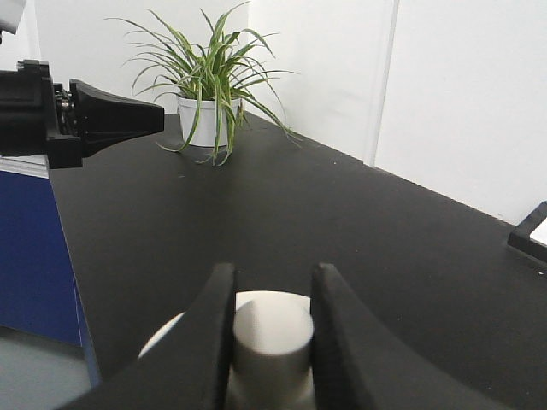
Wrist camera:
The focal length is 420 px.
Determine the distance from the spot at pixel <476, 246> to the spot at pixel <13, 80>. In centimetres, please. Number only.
70.4
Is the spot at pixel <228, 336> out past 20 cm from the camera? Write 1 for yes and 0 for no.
0
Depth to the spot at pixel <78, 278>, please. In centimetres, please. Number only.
57.3
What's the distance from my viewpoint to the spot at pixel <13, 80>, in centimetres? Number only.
30.7
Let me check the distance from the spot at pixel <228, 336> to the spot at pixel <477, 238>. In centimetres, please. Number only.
75.4
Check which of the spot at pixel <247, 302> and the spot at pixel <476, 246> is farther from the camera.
spot at pixel <476, 246>
